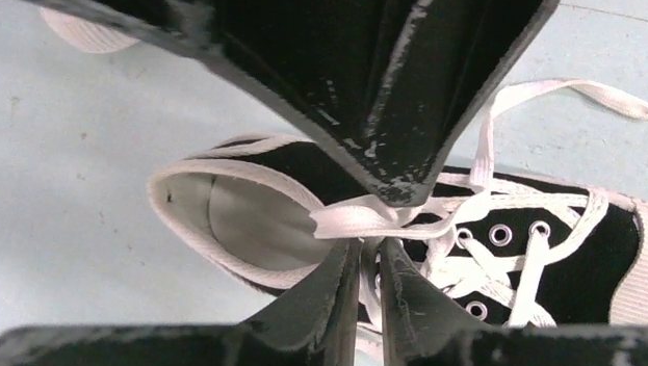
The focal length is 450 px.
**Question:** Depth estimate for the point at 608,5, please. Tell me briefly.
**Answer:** Approximately 20.6 centimeters.

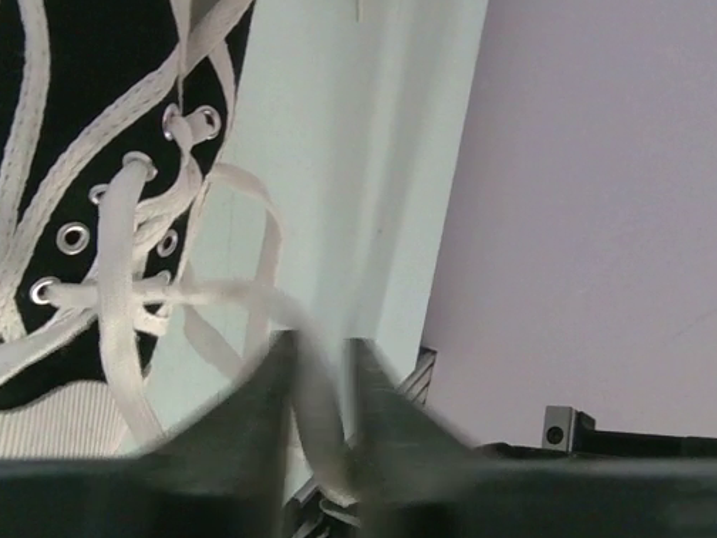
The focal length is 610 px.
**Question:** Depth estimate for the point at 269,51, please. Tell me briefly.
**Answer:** Approximately 30.4 centimeters.

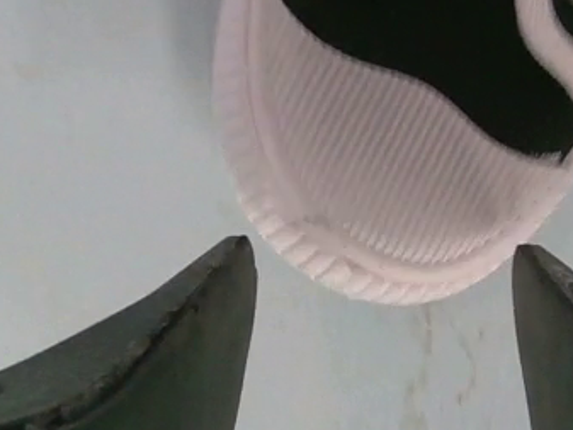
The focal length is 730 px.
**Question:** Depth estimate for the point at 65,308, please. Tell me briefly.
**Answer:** Approximately 19.9 centimeters.

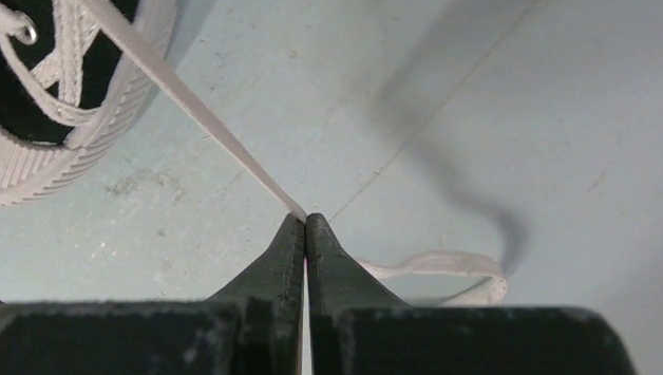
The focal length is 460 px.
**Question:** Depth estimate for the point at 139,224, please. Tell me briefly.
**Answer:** Approximately 19.5 centimeters.

